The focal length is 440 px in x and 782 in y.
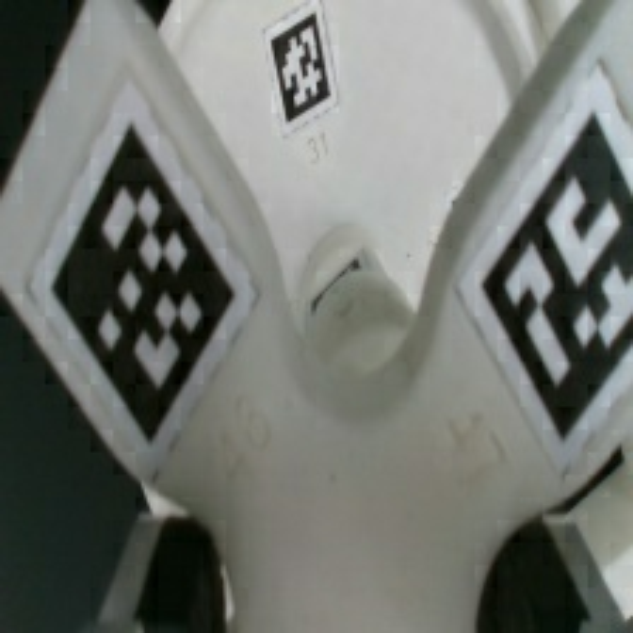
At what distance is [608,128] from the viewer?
61 mm

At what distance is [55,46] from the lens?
7.40 inches

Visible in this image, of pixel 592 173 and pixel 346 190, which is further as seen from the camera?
pixel 346 190

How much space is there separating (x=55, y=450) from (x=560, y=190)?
0.738 feet

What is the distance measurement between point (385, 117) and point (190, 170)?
146 millimetres

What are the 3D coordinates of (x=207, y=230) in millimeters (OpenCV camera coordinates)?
(-16, -7, 64)

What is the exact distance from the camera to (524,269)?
0.209 ft

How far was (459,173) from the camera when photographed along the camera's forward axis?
7.97 inches

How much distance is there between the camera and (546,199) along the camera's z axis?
6.2 cm

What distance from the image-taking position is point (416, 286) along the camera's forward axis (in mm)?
209

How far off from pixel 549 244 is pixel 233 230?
0.147 feet

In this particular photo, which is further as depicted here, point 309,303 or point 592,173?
point 309,303

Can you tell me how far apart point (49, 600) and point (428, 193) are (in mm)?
219

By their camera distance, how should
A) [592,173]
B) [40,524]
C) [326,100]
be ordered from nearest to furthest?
[592,173]
[326,100]
[40,524]

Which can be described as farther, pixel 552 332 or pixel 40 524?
pixel 40 524

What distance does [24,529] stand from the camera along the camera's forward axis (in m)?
0.218

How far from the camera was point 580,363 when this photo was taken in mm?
66

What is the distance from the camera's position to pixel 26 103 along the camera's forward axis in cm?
19.0

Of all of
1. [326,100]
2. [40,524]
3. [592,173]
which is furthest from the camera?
[40,524]

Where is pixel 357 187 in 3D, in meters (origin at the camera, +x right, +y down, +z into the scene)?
(0.016, -0.031, 0.200)

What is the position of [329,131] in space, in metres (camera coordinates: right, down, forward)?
(0.004, -0.044, 0.195)

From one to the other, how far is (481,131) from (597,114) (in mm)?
147
